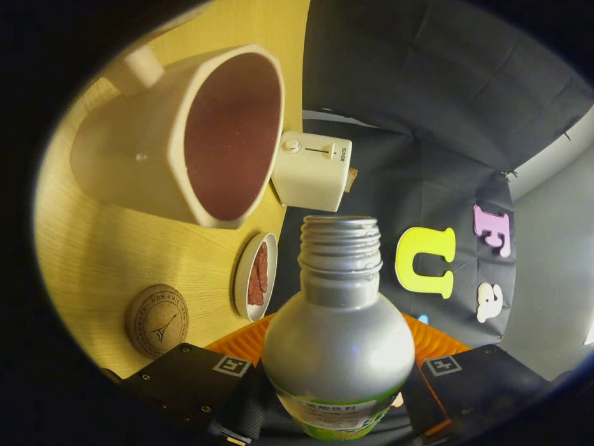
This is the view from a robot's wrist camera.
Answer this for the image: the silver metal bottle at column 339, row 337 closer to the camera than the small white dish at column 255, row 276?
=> yes
